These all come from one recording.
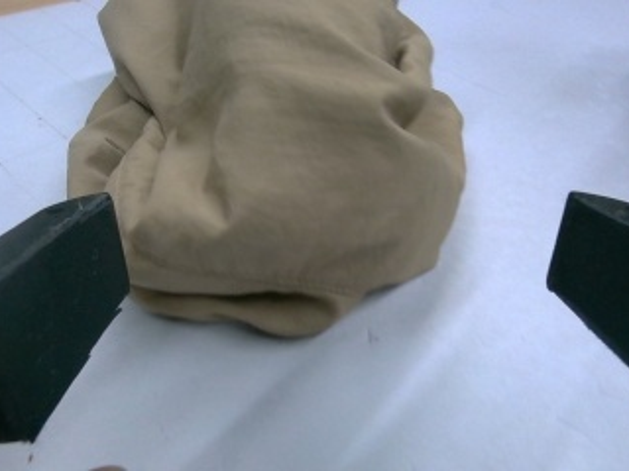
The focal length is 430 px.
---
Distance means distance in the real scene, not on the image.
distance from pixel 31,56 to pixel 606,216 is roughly 12.2 inches
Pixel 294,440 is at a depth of 5.9 inches.
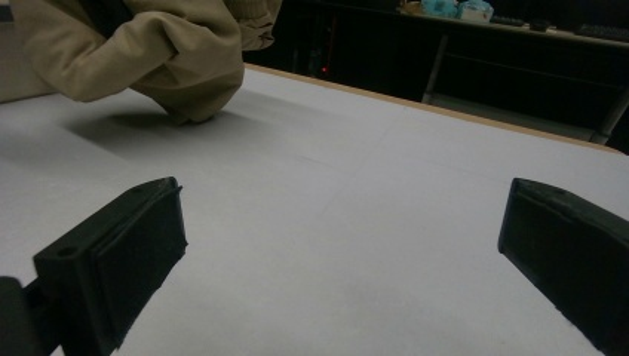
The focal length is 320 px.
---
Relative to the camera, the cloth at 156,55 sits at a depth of 10.1 inches.
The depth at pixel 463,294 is 7.7 inches.
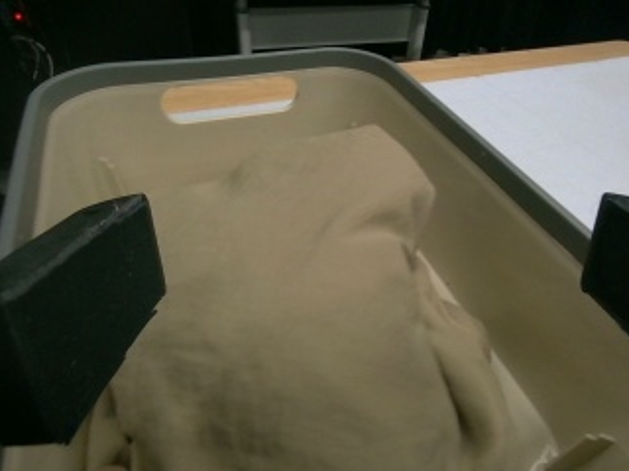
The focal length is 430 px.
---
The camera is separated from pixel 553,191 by 13.6 inches.
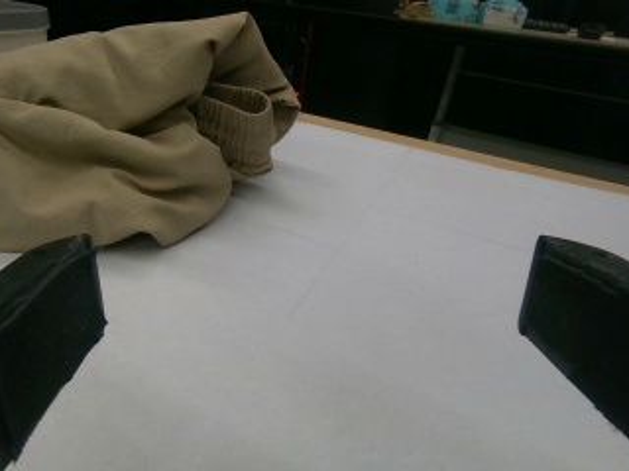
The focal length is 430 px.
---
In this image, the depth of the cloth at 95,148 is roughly 8.8 inches.
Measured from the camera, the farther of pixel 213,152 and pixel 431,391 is pixel 213,152.
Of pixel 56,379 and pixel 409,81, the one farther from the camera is pixel 409,81.
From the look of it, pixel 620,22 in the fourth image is 59.2 inches from the camera.
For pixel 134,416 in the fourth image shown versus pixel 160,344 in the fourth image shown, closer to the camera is pixel 134,416 in the fourth image shown.
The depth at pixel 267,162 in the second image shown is 11.7 inches.
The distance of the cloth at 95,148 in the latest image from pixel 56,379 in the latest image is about 7.4 inches.
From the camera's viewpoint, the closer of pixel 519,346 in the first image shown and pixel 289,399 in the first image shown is pixel 289,399 in the first image shown.
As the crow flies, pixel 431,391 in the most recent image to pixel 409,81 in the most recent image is 63.5 inches.
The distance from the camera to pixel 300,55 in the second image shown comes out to 71.2 inches.
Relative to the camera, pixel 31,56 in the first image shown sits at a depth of 10.2 inches.
